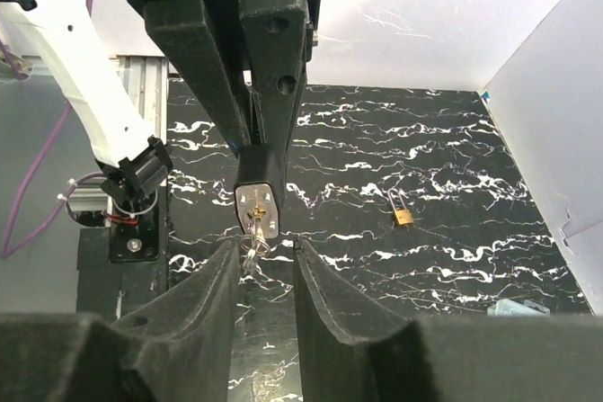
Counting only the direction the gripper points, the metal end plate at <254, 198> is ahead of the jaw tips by 1 inch.
